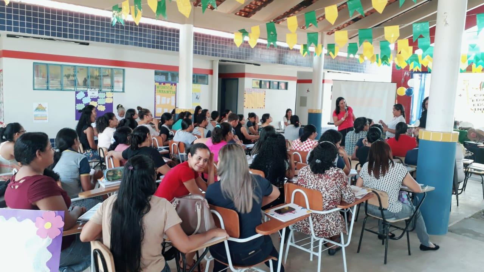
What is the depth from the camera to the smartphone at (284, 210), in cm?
279.1
